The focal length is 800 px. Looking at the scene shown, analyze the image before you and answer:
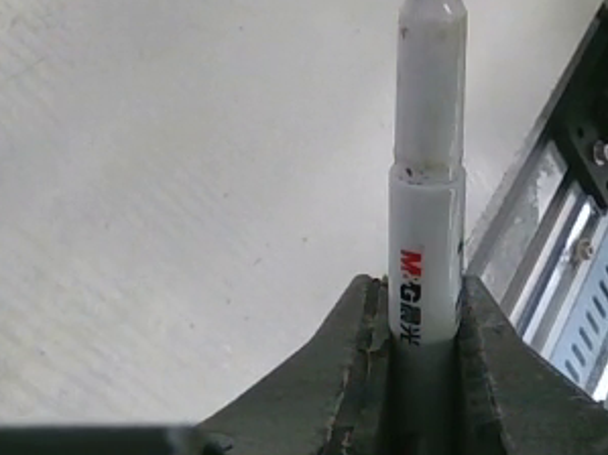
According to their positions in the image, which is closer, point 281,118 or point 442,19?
point 442,19

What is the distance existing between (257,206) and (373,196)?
2.19 inches

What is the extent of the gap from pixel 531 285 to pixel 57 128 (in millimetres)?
242

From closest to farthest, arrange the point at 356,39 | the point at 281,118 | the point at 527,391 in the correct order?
the point at 527,391 → the point at 281,118 → the point at 356,39

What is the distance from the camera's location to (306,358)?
10.3cm

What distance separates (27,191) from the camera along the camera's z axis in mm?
230

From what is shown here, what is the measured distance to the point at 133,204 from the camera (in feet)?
0.818

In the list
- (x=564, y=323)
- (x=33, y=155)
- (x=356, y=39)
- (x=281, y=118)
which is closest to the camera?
(x=33, y=155)

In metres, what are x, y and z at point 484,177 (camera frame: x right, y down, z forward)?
(0.083, -0.023, 0.358)

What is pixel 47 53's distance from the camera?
23.4 cm

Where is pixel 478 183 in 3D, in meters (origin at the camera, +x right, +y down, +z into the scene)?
(0.080, -0.020, 0.356)

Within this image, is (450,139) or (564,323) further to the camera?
(564,323)

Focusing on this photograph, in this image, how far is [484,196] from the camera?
14.11 inches

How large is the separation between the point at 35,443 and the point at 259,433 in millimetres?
44

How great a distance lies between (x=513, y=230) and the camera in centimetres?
37.9

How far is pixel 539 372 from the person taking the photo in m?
0.094

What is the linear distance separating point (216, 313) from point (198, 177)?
44 millimetres

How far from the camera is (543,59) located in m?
0.394

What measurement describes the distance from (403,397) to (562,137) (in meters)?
0.321

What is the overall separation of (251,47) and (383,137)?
69 mm

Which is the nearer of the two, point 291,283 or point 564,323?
point 291,283

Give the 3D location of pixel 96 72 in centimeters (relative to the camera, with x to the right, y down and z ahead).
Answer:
(-6.0, -4.6, 24.2)

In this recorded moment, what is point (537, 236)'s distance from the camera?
1.285ft
